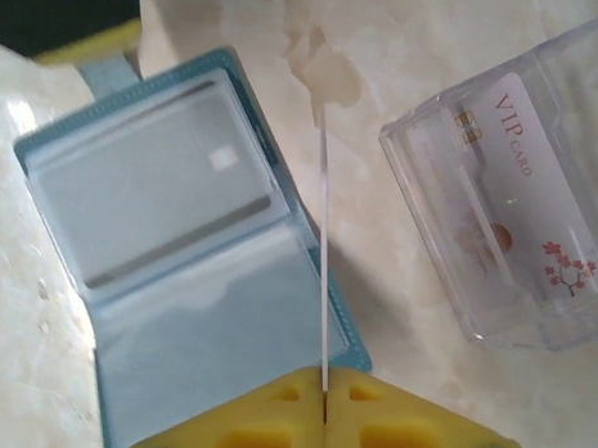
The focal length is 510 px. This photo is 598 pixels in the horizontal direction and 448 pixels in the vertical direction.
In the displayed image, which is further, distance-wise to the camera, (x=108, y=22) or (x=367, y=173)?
(x=367, y=173)

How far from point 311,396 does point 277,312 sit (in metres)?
0.121

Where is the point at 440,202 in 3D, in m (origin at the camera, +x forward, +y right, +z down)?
(0.223, 0.063, -0.010)

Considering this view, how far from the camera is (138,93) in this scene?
222 millimetres

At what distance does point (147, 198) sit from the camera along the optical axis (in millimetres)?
214

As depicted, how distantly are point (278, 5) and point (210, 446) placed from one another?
0.667 ft

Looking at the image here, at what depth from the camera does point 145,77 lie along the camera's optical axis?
227mm

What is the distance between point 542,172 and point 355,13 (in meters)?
0.110

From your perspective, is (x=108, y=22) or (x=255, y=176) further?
(x=255, y=176)

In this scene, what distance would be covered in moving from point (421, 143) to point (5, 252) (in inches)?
7.51

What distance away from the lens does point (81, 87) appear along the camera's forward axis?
22.8 centimetres

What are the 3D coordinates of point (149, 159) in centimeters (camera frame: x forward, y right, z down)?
(21.4, -6.2, -2.7)

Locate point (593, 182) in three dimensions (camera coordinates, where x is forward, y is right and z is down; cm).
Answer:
(22.0, 13.3, -1.9)

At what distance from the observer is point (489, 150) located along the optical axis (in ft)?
0.625

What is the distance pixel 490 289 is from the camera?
222mm

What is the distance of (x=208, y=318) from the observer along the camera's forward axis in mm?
205

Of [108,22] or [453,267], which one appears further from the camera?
[453,267]

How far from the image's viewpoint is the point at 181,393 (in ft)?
0.632

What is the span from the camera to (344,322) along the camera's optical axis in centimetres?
19.3

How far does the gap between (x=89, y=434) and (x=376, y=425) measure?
0.198 m

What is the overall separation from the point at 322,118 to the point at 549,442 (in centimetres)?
17.7
